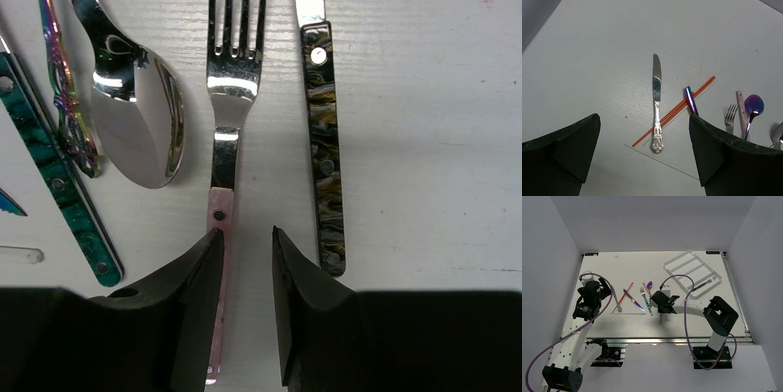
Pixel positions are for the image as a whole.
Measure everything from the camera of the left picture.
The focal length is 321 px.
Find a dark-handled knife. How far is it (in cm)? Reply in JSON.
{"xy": [322, 156], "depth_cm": 14.1}
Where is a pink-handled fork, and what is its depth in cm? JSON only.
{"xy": [222, 163], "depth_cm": 14.8}
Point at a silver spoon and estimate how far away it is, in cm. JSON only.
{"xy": [135, 107], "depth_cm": 12.5}
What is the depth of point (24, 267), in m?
0.170
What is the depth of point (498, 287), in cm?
16.7
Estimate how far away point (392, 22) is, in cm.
13.4
